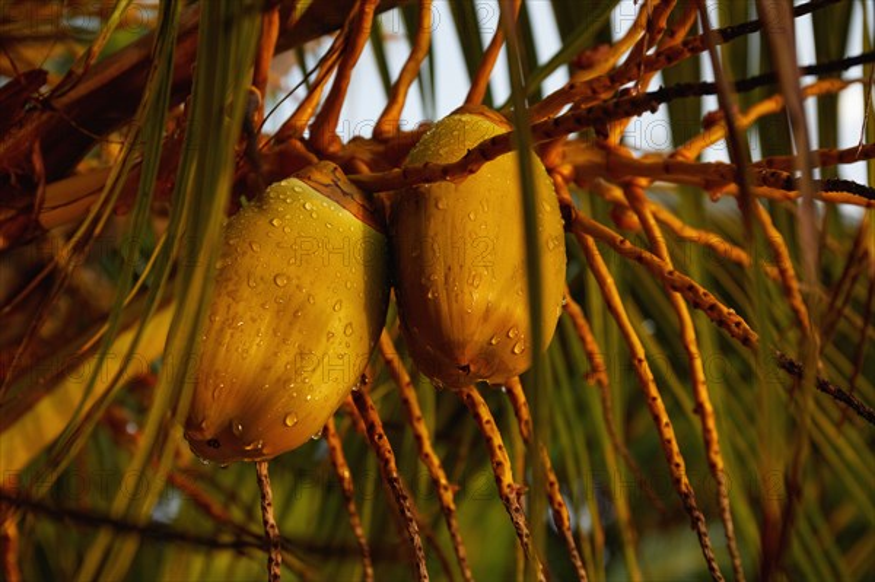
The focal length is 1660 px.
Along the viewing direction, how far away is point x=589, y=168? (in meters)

1.37

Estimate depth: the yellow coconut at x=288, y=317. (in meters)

1.16

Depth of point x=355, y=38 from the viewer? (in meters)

1.31

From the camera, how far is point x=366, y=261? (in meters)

1.21

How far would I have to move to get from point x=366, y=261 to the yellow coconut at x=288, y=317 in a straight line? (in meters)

0.09

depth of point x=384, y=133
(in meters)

1.38

